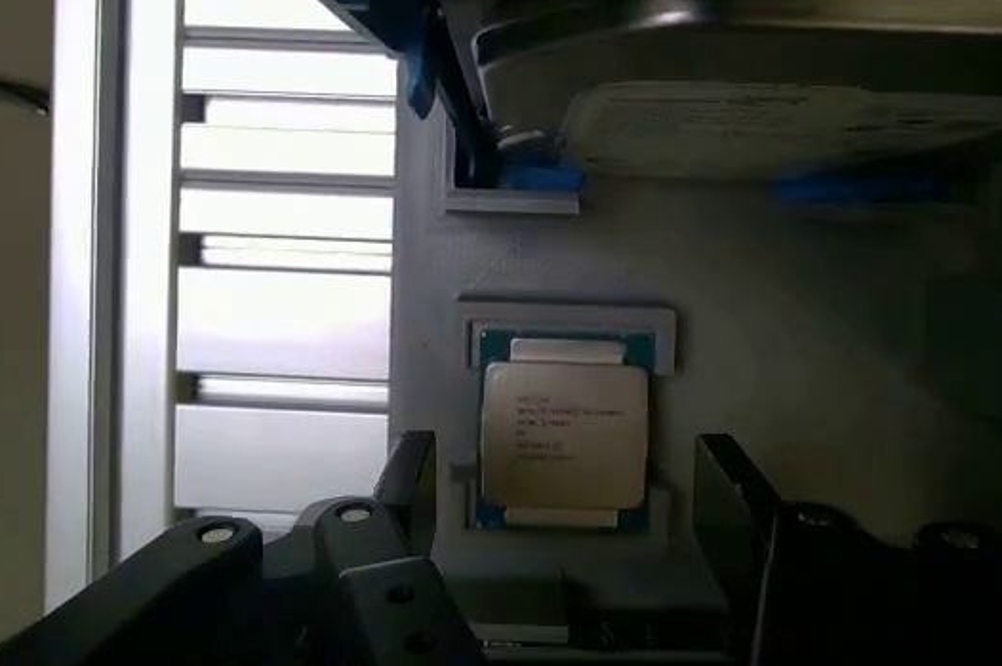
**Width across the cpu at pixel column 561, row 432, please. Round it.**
4 cm

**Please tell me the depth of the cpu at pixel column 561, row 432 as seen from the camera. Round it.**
19 cm

